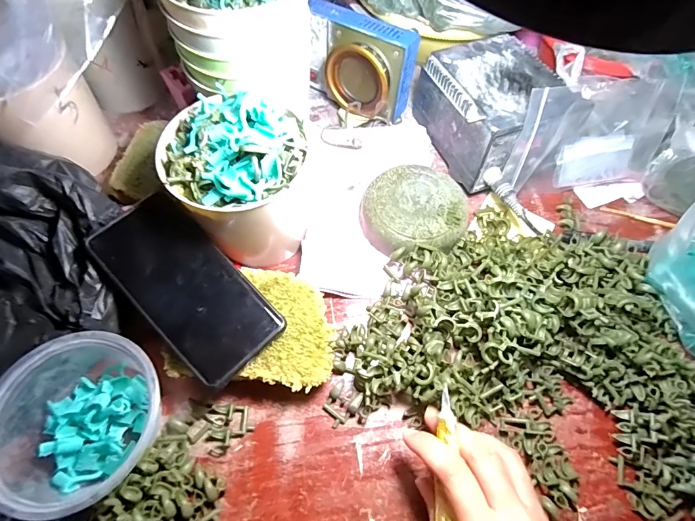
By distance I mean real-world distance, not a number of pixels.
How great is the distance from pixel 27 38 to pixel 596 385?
21.22 inches

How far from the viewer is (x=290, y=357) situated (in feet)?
1.035

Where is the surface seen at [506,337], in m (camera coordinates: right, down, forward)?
(0.126, 0.061, 0.309)

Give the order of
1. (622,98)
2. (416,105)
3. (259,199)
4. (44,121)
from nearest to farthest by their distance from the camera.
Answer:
(259,199)
(44,121)
(622,98)
(416,105)

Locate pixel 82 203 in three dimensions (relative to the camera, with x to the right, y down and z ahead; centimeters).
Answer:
(-21.4, -4.6, 31.6)

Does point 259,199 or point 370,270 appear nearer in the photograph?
point 259,199

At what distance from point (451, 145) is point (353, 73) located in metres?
0.138

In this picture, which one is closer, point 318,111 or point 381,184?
point 381,184

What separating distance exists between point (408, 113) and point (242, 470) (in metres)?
0.427

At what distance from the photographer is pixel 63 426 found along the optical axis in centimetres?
28.2

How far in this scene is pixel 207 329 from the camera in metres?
0.302

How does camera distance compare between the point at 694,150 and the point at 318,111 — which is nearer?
the point at 694,150

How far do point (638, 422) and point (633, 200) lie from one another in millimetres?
249

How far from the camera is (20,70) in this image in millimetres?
315

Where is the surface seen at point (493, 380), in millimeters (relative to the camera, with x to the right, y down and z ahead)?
(120, 100, 323)

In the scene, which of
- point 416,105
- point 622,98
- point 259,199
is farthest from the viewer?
point 416,105

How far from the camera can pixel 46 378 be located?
301 millimetres

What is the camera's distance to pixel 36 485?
0.867ft

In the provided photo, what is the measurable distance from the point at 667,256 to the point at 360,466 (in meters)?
0.324

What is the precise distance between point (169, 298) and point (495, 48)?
1.353 ft

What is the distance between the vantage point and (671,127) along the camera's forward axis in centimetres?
40.8

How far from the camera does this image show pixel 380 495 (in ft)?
0.989

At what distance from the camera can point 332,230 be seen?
39.8 centimetres
